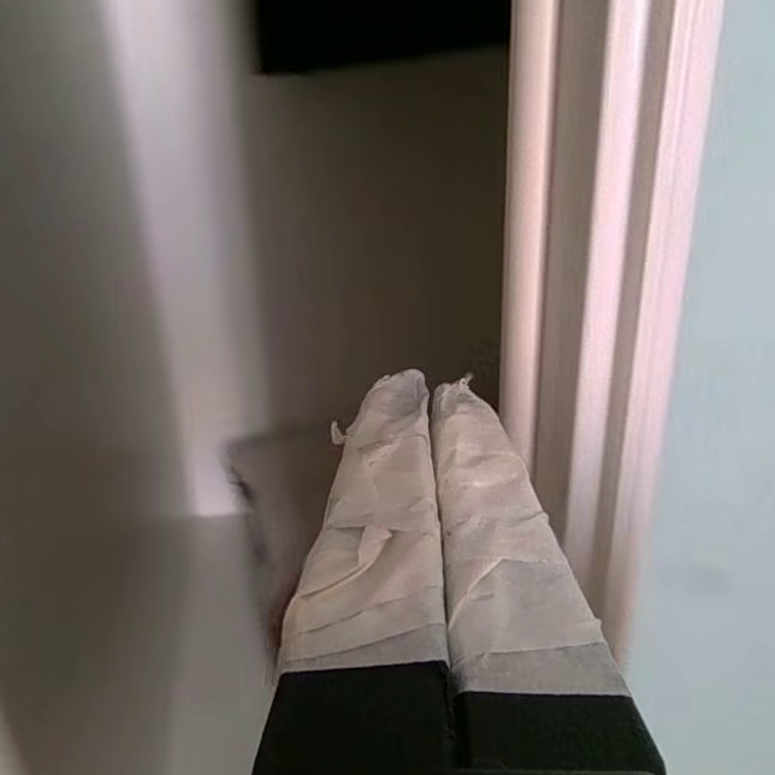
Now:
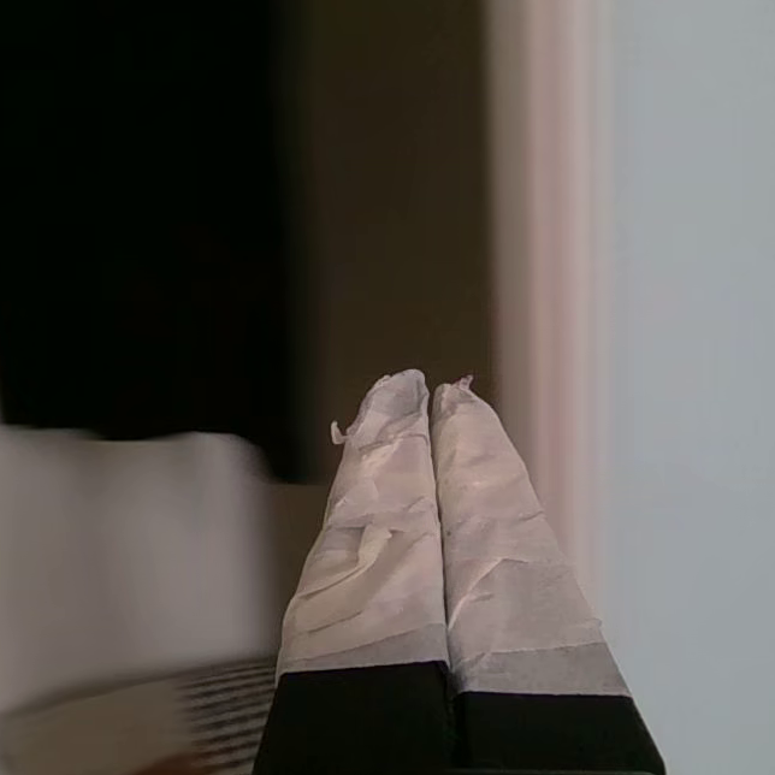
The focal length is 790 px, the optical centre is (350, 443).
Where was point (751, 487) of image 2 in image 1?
out of view
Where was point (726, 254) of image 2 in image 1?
out of view
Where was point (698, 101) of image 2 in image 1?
out of view
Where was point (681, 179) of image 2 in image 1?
out of view
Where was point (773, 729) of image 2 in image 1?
out of view
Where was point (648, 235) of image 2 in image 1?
out of view
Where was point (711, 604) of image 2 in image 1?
out of view
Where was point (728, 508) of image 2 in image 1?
out of view
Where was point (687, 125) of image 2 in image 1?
out of view
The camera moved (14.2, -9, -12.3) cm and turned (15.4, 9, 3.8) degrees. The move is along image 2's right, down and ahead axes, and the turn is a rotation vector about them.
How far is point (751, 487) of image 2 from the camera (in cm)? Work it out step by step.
In image 1: out of view, so can't triangulate
Depth ≈ 33.9 cm
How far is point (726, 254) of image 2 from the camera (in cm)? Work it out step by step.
In image 1: out of view, so can't triangulate
Depth ≈ 31.1 cm
